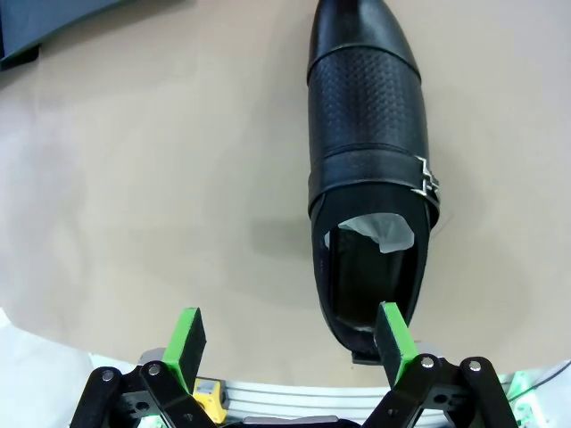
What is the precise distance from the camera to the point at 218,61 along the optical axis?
24.8 cm

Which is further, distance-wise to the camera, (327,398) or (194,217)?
(327,398)

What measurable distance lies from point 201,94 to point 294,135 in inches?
3.51

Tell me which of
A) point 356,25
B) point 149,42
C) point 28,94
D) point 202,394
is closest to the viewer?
point 356,25

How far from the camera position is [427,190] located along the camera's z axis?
17.3 cm

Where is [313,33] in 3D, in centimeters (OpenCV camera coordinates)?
(2.0, -13.7, 20.9)

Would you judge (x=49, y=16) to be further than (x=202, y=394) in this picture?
No

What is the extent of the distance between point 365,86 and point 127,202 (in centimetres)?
24.6

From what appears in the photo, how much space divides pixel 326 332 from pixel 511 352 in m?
0.215

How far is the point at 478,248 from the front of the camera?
0.830 ft

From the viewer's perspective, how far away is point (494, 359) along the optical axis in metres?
0.279

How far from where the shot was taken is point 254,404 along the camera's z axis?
0.523m

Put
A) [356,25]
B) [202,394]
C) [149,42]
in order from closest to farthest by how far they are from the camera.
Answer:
[356,25]
[149,42]
[202,394]

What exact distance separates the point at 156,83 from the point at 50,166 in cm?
17.5

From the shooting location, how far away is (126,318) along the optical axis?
342mm

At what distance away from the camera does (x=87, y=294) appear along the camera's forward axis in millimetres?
344

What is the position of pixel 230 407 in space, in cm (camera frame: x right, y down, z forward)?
(-10.4, 35.2, 53.7)

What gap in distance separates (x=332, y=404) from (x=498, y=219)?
16.51 inches

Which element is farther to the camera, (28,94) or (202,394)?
(202,394)

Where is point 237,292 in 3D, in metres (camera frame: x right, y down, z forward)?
(-0.046, 0.068, 0.303)

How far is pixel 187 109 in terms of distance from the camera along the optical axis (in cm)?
26.3

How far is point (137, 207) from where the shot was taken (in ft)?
0.975

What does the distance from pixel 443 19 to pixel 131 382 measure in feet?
1.006
